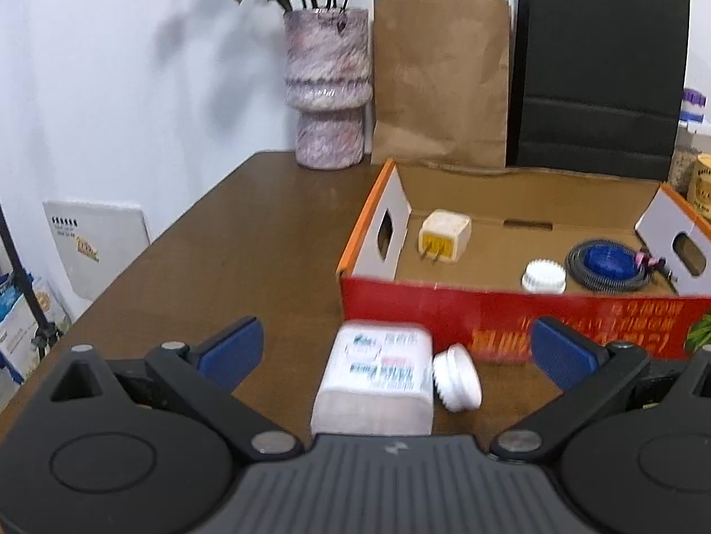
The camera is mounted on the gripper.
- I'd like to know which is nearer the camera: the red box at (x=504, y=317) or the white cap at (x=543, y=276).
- The red box.
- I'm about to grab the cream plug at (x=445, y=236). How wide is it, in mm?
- 50 mm.
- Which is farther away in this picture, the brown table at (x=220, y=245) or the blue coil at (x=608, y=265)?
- The brown table.
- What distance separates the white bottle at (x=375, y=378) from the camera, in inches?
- 8.7 in.
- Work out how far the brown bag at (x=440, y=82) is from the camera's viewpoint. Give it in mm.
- 598 mm.
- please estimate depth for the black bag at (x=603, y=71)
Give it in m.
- 0.515 m.
